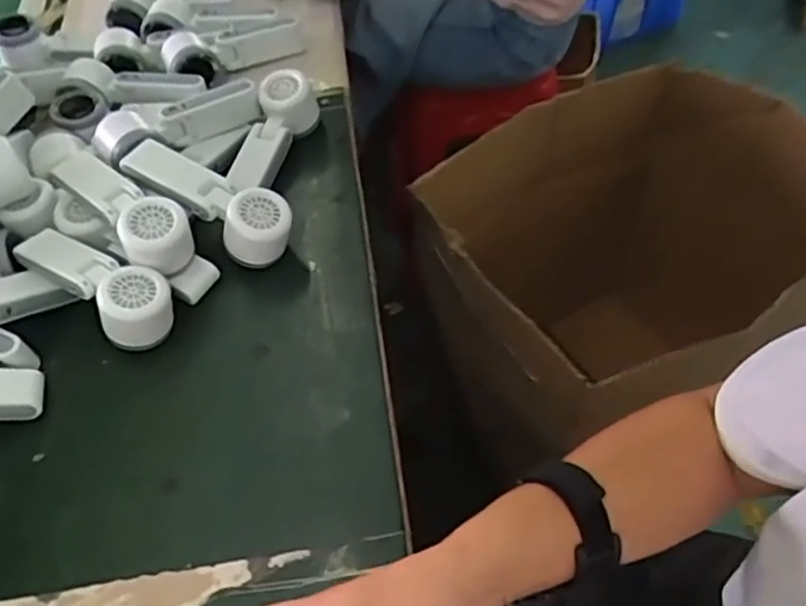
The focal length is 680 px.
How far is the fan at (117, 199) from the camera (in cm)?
62.3
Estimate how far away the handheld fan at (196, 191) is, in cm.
63.3
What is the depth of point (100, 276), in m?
0.58
